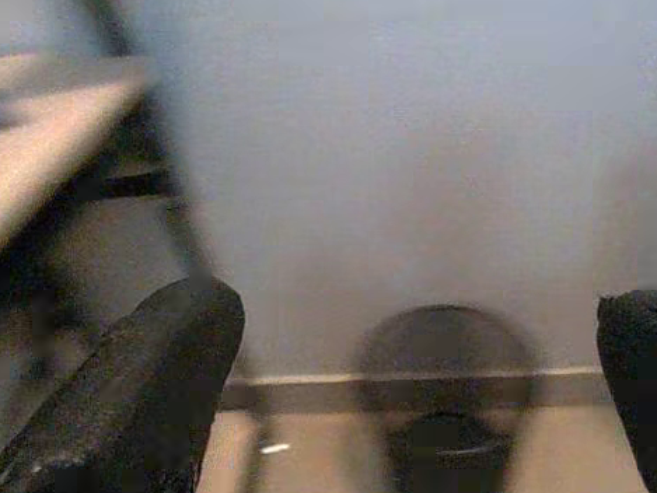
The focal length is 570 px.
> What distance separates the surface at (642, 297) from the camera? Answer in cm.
8.6cm.
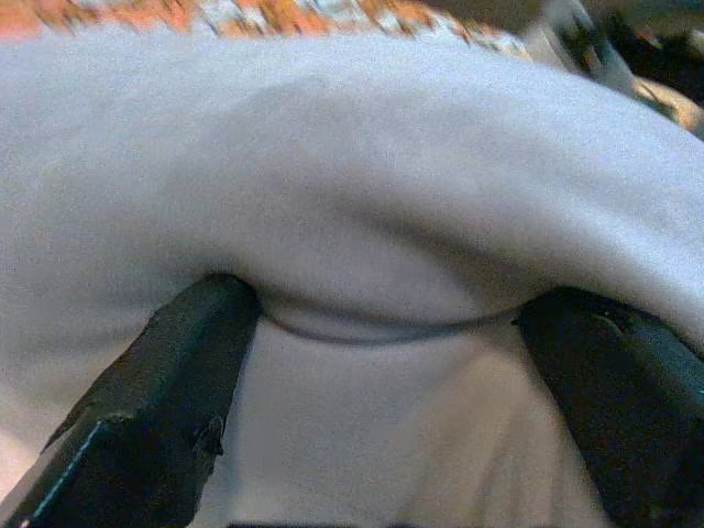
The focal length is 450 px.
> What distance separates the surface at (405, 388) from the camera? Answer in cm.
9.2cm.
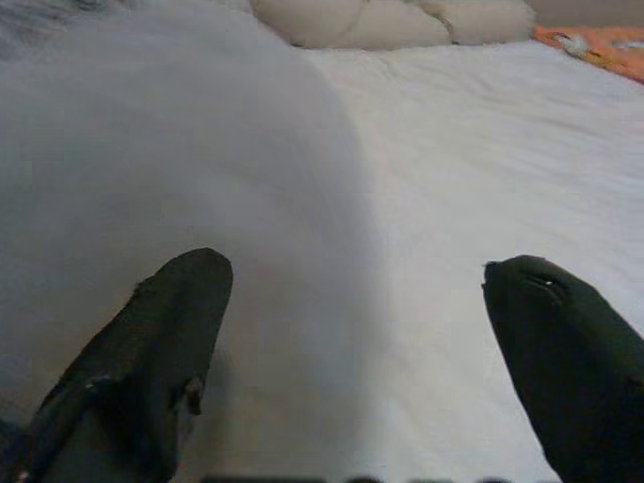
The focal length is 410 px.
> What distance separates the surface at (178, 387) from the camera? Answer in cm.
7.2cm.
